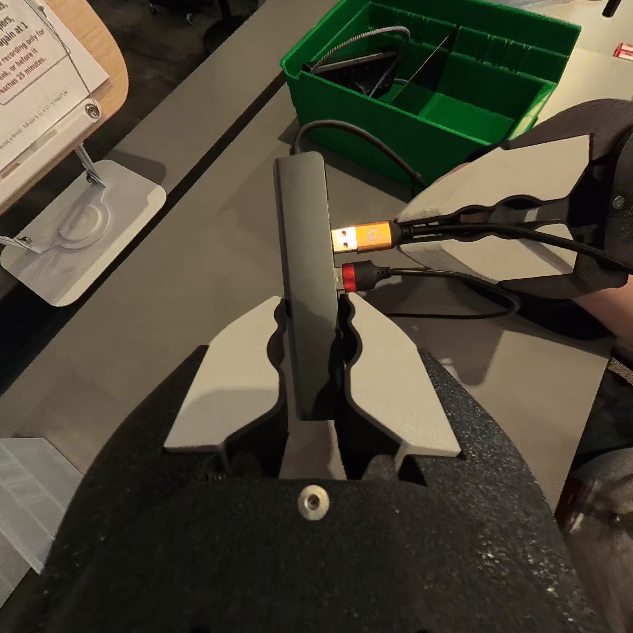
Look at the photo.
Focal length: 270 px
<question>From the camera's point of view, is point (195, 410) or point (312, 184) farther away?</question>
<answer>point (312, 184)</answer>
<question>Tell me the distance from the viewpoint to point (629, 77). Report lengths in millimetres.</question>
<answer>406 mm</answer>
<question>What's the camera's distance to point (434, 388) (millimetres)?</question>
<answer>78 mm</answer>
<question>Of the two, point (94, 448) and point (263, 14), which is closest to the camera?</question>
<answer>point (94, 448)</answer>
